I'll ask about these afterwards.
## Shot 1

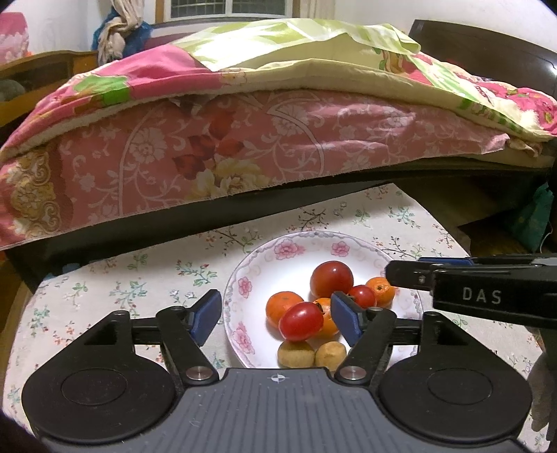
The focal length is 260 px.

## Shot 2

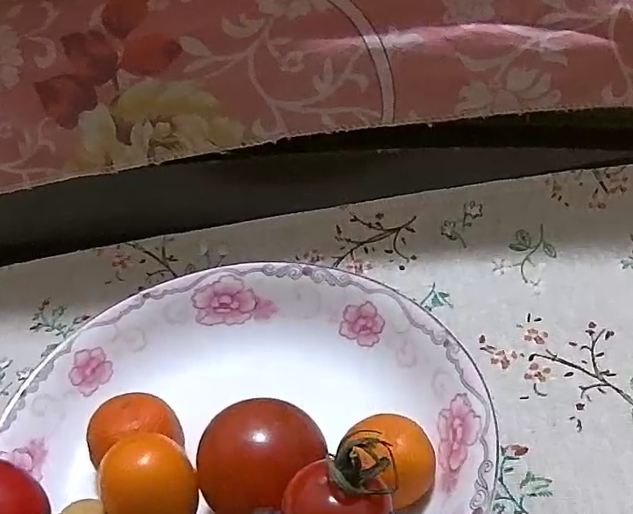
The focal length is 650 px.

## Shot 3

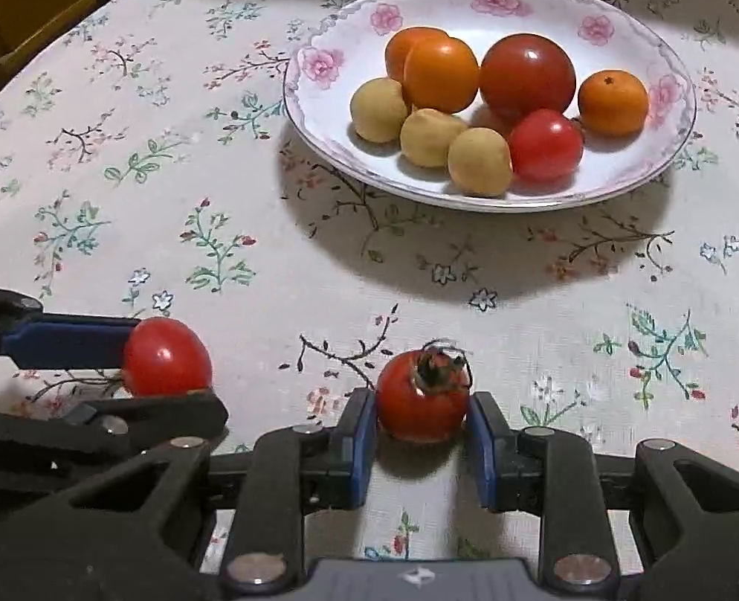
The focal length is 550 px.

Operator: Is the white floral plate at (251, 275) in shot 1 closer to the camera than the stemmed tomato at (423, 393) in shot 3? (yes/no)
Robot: No
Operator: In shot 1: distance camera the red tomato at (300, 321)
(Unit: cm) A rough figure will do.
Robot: 19 cm
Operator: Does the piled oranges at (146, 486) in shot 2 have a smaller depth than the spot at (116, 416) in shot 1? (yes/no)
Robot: No
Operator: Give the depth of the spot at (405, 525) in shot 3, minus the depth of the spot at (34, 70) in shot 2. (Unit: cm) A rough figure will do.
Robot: -16 cm
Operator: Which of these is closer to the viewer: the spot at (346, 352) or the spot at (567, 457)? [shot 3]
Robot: The spot at (567, 457)
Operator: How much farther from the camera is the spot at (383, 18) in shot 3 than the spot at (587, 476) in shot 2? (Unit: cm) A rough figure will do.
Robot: 7 cm
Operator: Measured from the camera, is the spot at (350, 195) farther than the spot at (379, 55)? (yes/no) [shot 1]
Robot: No
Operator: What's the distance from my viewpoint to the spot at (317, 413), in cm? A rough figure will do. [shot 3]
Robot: 18 cm
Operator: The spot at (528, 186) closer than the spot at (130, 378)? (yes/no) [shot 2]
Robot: No
